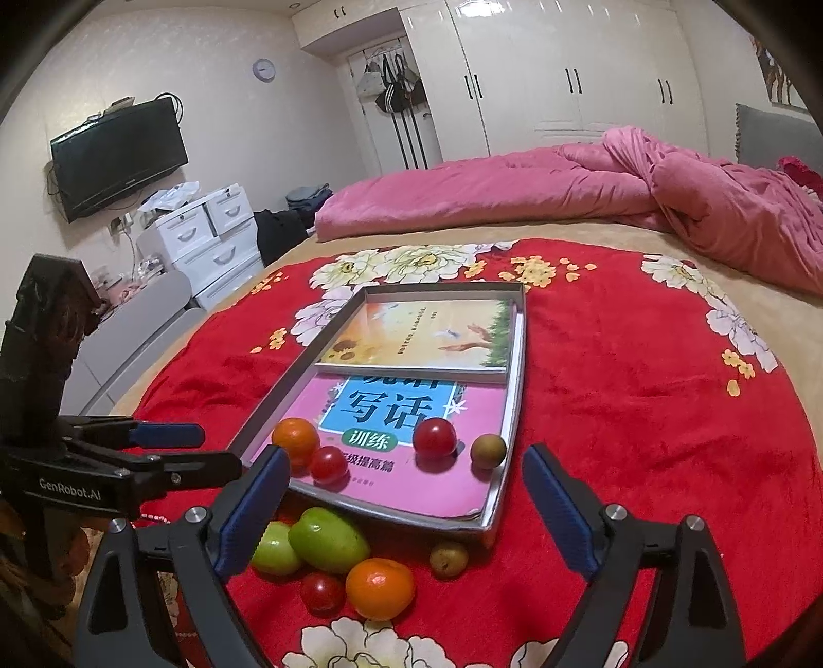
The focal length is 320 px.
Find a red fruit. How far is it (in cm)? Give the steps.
Position in the image: (435, 437)
Endpoints: (412, 438), (456, 438)
Size in the image = 456 − 412 = 44 px
Real size ≈ 3.2 cm
Distance = focal length × real size / size in the image = 320 × 3.2 / 44 = 23.3 cm
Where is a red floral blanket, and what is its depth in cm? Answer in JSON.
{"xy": [652, 390], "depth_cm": 21.1}
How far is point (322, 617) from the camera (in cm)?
14.9
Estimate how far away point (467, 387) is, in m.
0.282
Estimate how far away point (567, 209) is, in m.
0.585
